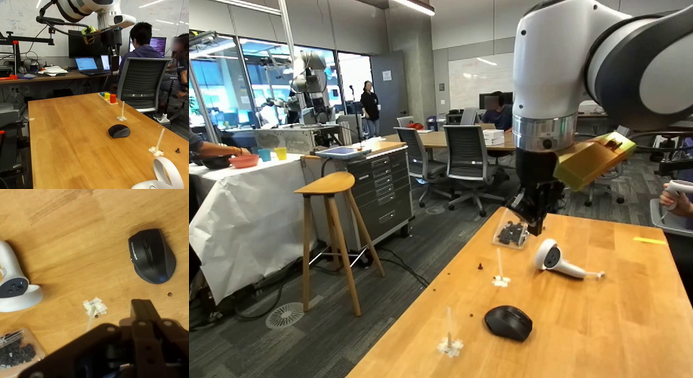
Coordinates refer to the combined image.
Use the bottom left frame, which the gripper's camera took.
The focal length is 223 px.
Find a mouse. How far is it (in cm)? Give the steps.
Pixel: (152, 256)
Edges: (139, 231), (164, 282)
Apparent size = sqrt((164 - 139)**2 + (282 - 231)**2) = 57 px
Actual size ~ 9.8 cm
Depth = focal length * actual size / apparent size = 223 * 9.8 / 57 = 38.3 cm
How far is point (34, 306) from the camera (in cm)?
50.2
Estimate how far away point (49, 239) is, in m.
0.419
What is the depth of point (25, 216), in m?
0.407
